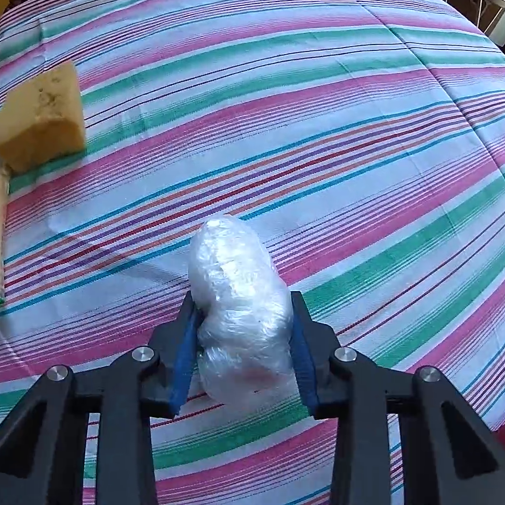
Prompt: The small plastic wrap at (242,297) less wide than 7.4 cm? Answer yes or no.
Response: yes

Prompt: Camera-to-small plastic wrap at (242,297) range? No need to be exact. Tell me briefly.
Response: Maybe 10 cm.

